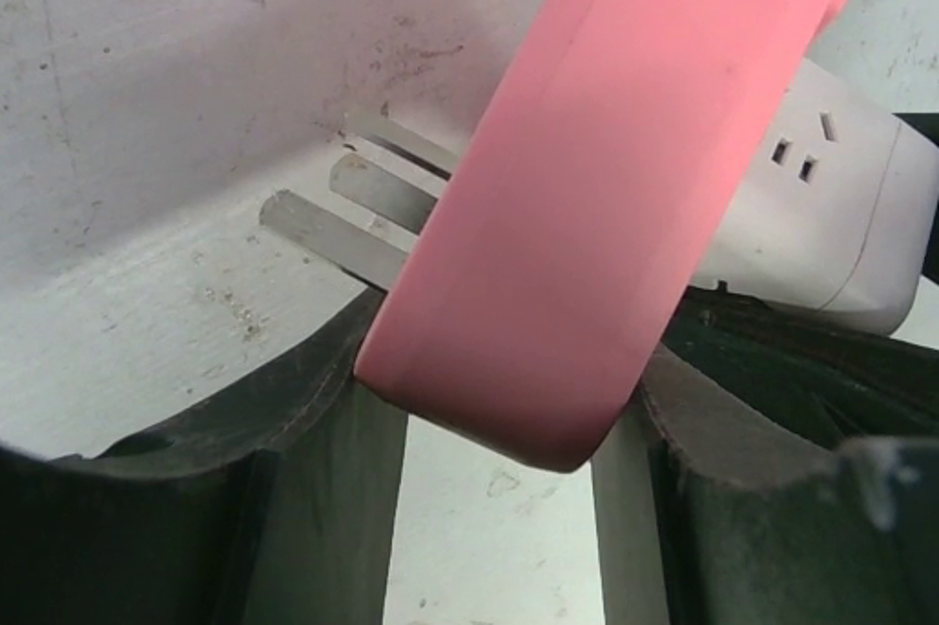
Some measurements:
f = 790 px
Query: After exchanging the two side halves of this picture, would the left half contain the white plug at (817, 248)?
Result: yes
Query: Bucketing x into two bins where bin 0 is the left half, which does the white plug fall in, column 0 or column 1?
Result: column 1
